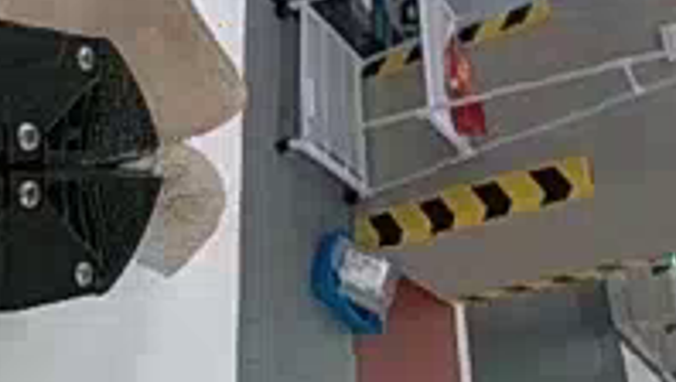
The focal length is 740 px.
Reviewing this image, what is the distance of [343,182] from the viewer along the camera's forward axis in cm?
249.2

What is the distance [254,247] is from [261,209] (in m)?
0.116

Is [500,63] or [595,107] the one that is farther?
[500,63]

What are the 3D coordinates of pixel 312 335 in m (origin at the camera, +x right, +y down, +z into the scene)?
(-0.066, 0.403, 2.102)

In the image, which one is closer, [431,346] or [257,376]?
[257,376]

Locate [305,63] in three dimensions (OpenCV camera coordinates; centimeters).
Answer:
(-9.7, -40.2, 232.9)

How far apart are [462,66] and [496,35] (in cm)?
32.6

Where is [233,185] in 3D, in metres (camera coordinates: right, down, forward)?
(-0.079, -0.004, 0.581)

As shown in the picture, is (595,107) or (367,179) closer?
(595,107)

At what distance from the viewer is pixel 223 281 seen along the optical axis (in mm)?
545

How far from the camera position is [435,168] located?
234.0 centimetres

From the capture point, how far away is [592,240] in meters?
2.468

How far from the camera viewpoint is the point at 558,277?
2.785m

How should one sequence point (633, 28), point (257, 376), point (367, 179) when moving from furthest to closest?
1. point (367, 179)
2. point (633, 28)
3. point (257, 376)

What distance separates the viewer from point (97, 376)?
0.432m

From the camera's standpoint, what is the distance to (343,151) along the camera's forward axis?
93.80 inches

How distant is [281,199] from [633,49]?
1143 millimetres

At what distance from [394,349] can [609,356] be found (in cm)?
374.5

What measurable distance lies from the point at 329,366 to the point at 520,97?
1016 mm

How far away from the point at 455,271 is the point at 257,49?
1067 mm

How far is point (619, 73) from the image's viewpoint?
85.08 inches

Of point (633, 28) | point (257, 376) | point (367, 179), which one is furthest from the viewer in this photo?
point (367, 179)

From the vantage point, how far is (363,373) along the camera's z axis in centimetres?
229.2
